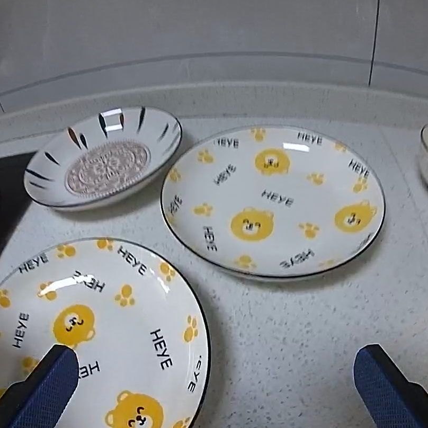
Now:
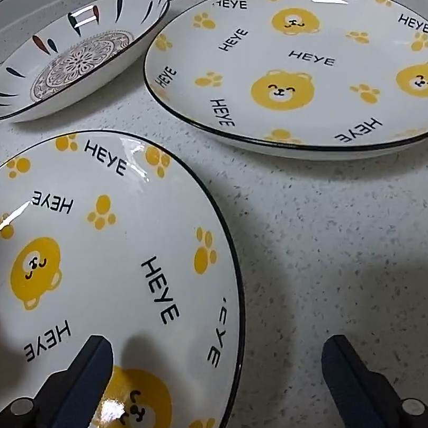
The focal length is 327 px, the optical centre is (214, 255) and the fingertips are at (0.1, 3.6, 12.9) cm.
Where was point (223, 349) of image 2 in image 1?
[197, 383]
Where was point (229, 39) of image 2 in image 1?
[221, 174]
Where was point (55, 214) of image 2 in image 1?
[91, 291]
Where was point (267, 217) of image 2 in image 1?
[230, 312]
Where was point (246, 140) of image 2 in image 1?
[221, 266]
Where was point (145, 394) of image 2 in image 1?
[147, 409]
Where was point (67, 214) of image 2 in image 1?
[100, 292]
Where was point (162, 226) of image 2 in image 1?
[166, 312]
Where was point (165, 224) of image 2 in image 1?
[168, 312]
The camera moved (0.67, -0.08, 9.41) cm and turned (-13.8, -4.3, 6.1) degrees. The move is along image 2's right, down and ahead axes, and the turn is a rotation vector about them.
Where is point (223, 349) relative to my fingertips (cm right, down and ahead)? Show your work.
In image 1: (197, 383)
Lens distortion: too large to triangulate
Depth by eye ≈ 10.0 cm
Right of the camera = (x − centre x) × depth ÷ focal length = (223 − 214) × 10.0 ÷ 327 = 0.3 cm
Down from the camera = (y − centre y) × depth ÷ focal length = (349 − 255) × 10.0 ÷ 327 = 2.9 cm
Offset = (right, down, depth) − fingertips = (0.3, 2.9, 10.0) − (0.1, 3.6, 12.9) = (0.2, -0.7, -2.9) cm
Would the fingertips close on that exact spot? maybe
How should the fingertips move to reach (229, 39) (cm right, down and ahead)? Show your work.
In image 1: (221, 174)
Lens distortion: too large to triangulate
Depth by eye ≈ 19.5 cm
Right of the camera ≈ 1.1 cm
Down from the camera ≈ -15.3 cm
Offset = (right, down, depth) − fingertips = (1.1, -15.3, 19.5) − (0.1, 3.6, 12.9) = (1.0, -18.9, 6.6) cm
Would the fingertips close on that exact spot? no
